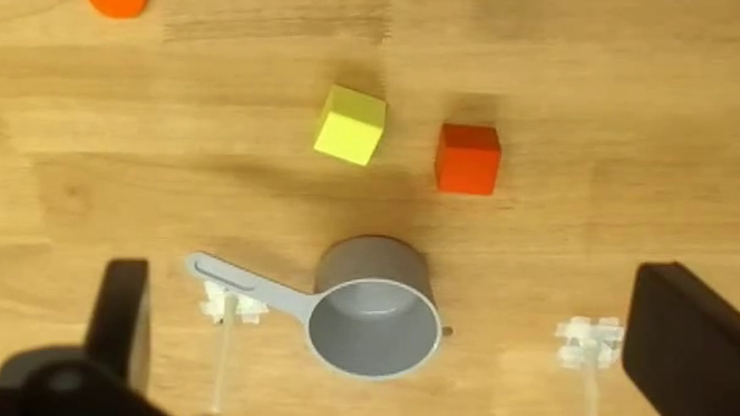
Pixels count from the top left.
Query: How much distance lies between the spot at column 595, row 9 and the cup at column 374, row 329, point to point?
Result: 25 cm
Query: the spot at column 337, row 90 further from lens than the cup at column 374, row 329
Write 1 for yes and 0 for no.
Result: 0
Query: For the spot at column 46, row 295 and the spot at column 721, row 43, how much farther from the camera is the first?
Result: 10 cm
